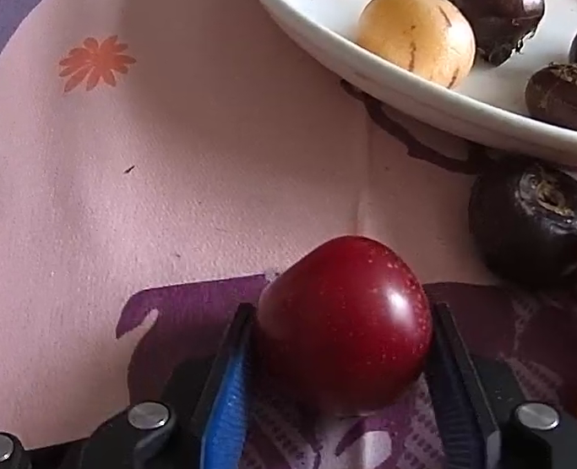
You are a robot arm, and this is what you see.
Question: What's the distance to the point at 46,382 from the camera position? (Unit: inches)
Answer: approx. 4.7 in

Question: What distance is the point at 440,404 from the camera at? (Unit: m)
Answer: approx. 0.099 m

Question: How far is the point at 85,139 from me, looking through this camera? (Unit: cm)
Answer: approx. 16.5 cm

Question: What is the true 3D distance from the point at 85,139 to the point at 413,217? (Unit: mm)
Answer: approx. 111 mm

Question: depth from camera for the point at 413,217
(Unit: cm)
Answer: approx. 15.8 cm

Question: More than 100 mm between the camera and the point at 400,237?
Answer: yes

